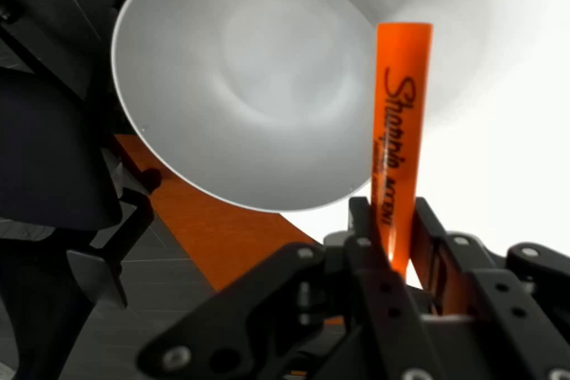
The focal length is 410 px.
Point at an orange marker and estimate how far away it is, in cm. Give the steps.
Location: (399, 133)
Opposite edges: (373, 147), (419, 151)
Span in pixels = √((419 − 373)² + (151 − 147)²) = 46 px
Physical span ≈ 1.6 cm
Depth = focal length × physical span ÷ span in pixels = 410 × 1.6 ÷ 46 = 14.3 cm
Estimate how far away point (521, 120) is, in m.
0.29
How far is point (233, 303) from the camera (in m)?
0.10
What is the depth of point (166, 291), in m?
2.45
